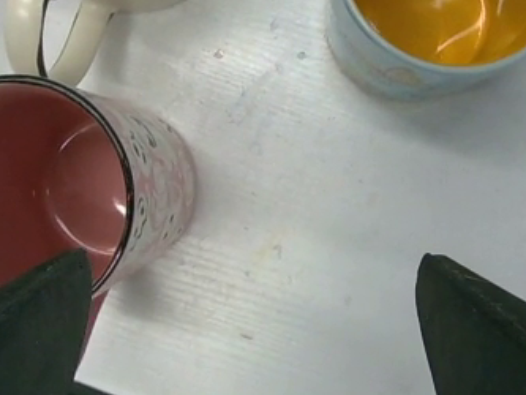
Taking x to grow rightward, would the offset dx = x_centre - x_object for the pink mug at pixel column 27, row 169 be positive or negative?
Positive.

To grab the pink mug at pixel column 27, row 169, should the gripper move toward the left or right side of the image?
Left.

